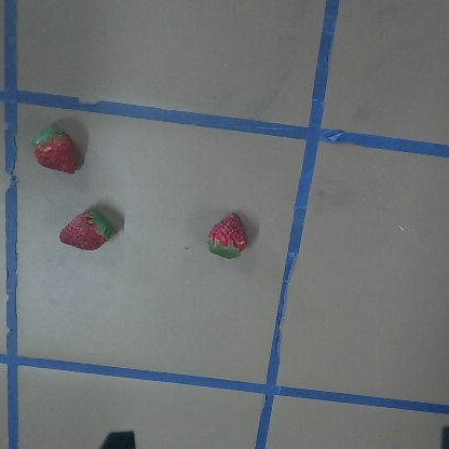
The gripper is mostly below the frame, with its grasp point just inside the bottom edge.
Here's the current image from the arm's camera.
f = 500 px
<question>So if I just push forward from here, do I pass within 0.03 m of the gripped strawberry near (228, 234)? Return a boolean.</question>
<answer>false</answer>
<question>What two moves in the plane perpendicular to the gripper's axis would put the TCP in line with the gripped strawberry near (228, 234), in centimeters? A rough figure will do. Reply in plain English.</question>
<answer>To line the gripper up with the gripped strawberry near (228, 234) in its own frame, it should move 3 cm left and 5 cm up.</answer>
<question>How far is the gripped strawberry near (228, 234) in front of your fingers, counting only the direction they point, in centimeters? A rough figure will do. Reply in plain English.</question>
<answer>The forward offset of the gripped strawberry near (228, 234) from the gripper's fingertips along the gripper's axis is 25 cm.</answer>
